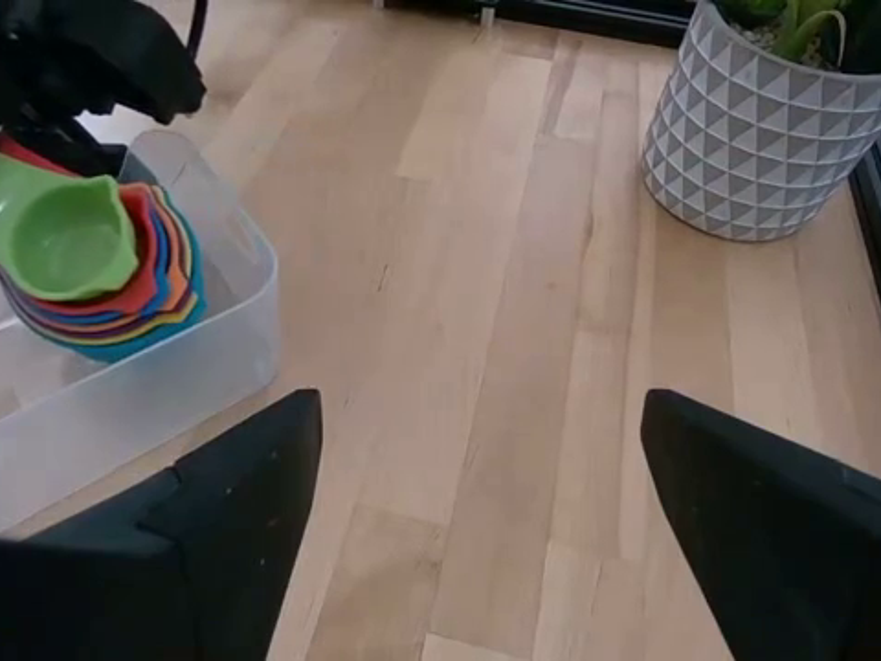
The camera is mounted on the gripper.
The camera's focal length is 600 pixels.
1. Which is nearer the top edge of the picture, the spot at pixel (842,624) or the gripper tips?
the gripper tips
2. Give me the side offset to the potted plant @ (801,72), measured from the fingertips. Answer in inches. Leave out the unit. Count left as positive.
-7.5
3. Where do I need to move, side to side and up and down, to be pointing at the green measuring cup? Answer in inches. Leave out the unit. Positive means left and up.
(7.2, 0.3)
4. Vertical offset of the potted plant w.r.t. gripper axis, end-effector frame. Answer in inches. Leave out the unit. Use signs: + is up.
2.9
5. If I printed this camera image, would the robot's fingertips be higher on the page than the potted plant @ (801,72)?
no
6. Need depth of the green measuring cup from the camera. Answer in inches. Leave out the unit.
10.5
